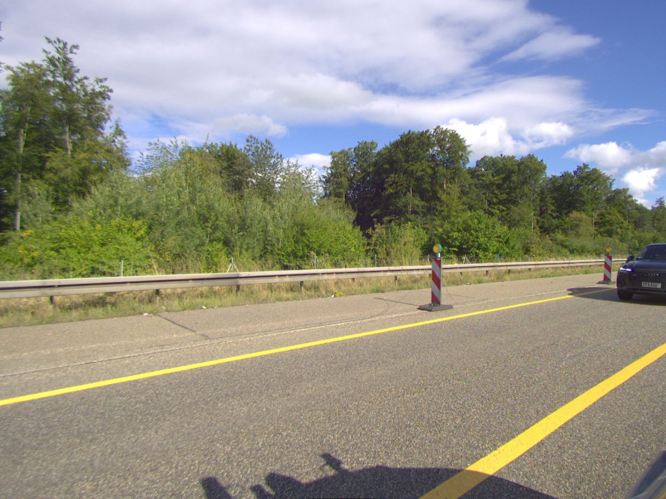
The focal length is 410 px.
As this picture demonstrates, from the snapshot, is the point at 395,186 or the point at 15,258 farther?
the point at 395,186

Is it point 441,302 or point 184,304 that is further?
point 441,302

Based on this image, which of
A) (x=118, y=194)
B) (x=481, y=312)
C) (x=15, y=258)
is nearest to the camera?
(x=481, y=312)

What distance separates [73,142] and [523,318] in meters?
54.3

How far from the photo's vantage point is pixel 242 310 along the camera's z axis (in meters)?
9.08

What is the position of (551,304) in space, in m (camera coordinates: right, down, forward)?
(5.47, 1.33, 10.22)

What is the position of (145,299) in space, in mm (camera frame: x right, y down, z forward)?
(-4388, 1124, 9833)

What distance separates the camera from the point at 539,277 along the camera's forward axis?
1917 cm

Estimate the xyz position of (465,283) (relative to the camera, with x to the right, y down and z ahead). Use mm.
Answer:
(5084, 1248, 15658)

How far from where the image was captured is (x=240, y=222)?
2689cm

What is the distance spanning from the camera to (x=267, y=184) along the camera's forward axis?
54.2m

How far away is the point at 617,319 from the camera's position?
822cm

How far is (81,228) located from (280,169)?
39047mm

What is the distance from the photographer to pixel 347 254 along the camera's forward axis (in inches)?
870

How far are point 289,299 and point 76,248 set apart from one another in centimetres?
1086

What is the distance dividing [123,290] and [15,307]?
1889 mm

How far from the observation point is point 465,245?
30439 millimetres

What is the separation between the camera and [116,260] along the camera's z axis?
16.2m

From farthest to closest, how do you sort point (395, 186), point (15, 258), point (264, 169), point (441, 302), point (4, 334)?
point (395, 186)
point (264, 169)
point (15, 258)
point (441, 302)
point (4, 334)

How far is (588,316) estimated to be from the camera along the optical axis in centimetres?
849

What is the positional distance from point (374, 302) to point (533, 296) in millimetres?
5063

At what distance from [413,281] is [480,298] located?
4.14m

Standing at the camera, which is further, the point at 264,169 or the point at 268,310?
the point at 264,169
